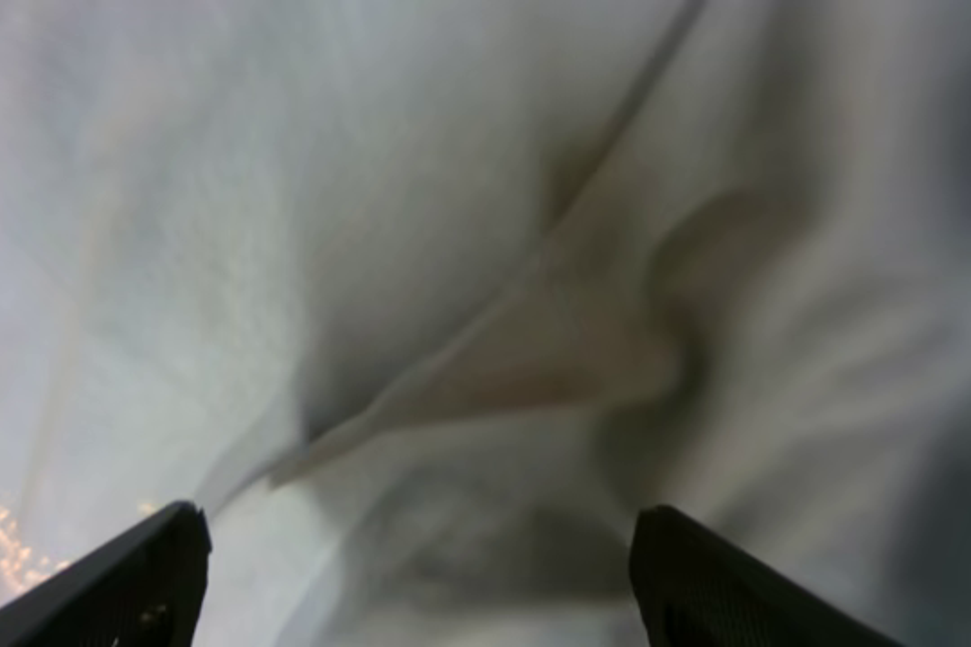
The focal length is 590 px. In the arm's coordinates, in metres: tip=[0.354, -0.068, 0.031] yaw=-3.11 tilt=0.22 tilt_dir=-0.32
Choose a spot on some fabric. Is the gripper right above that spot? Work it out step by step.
Fabric: pixel (437, 277)
Where the gripper would land: (451, 429)
Offset right in the image ~ -0.004 m
Offset up in the image ~ 0.033 m
Image right, in the arm's axes = (cos(yaw), sin(yaw)) = (cos(-3.11), sin(-3.11)) = (-1.000, -0.032)
Image up, in the arm's axes = (-sin(yaw), cos(yaw)) = (0.032, -1.000)
Move = offset right * image right + offset up * image up = -0.004 * (-1.000, -0.032) + 0.033 * (0.032, -1.000) = (0.005, -0.033) m
Target = tip + move = (0.354, -0.068) + (0.005, -0.033) = (0.359, -0.101) m
Distance to move = sqrt(0.005**2 + (-0.033)**2) = 0.033 m
Lined up (within 0.02 m)? 0.033 >= 0.02, so no
